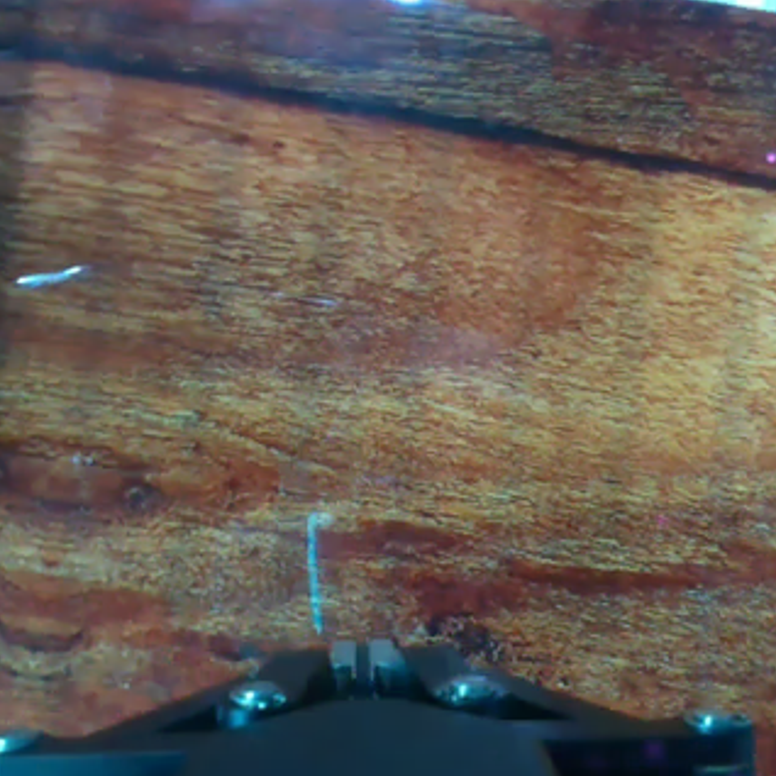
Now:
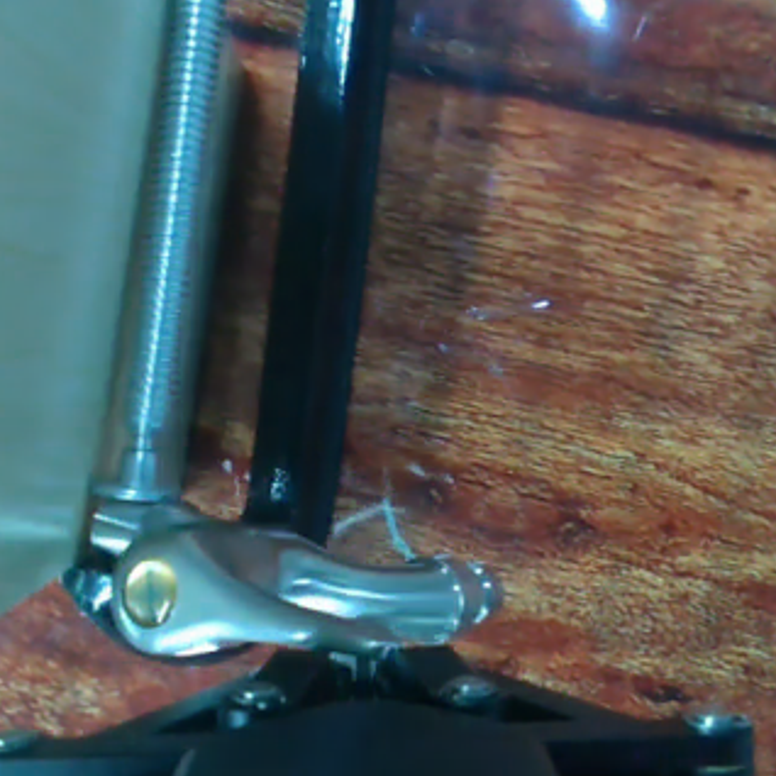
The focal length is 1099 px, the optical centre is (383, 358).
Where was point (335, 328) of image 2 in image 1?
out of view
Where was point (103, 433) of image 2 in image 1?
out of view
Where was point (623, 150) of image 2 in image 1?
[156, 109]
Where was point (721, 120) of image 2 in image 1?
[251, 76]
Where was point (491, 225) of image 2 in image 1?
[31, 192]
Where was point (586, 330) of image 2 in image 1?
[137, 292]
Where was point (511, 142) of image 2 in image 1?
[44, 107]
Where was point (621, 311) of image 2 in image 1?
[169, 270]
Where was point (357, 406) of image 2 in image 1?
out of view
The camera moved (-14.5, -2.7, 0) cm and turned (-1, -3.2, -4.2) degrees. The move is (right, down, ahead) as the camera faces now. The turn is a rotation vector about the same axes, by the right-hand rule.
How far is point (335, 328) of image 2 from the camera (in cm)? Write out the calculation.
Match in image 1: out of view, so can't triangulate
Depth by eye ≈ 39.9 cm
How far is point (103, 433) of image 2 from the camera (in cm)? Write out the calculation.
Match in image 1: out of view, so can't triangulate
Depth by eye ≈ 30.2 cm
